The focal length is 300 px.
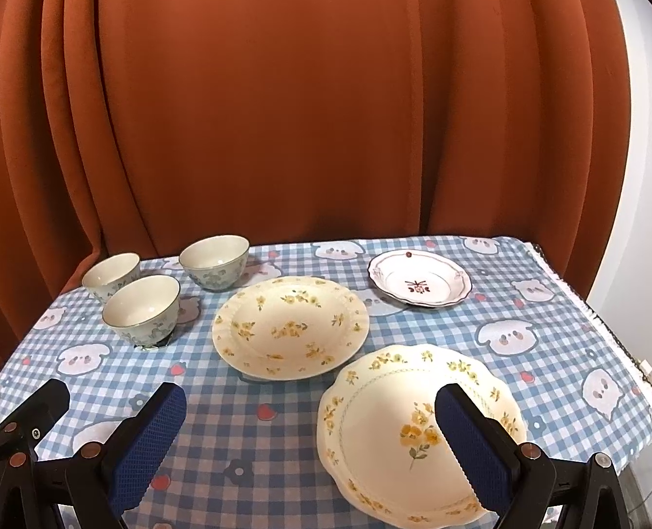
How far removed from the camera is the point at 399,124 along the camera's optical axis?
52.4 cm

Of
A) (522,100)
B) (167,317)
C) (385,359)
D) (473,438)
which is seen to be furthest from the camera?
(522,100)

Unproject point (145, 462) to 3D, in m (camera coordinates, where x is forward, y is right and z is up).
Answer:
(0.064, -0.054, -0.058)

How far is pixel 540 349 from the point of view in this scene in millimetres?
361

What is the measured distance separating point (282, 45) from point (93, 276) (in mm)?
558

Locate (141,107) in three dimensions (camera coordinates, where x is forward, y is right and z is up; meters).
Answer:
(0.447, -0.348, 0.321)

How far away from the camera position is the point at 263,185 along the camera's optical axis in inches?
22.79

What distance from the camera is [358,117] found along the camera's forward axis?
516mm

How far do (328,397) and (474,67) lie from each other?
2.156 ft

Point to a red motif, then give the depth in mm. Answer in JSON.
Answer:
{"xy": [419, 285], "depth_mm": 503}

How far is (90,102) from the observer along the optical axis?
15.55 inches

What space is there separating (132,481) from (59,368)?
18.57 inches

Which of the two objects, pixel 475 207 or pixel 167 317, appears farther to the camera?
pixel 475 207

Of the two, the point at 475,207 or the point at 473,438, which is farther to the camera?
the point at 475,207

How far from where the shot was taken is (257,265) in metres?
0.585

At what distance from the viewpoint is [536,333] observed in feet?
1.284

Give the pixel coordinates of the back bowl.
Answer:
[214,260]

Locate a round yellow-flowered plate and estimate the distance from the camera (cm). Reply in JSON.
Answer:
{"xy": [290, 327], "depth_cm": 41.4}

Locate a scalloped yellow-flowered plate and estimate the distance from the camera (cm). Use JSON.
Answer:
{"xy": [414, 425], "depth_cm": 27.0}

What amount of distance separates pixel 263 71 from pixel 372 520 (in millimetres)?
649

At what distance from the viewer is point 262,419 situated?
0.941 ft
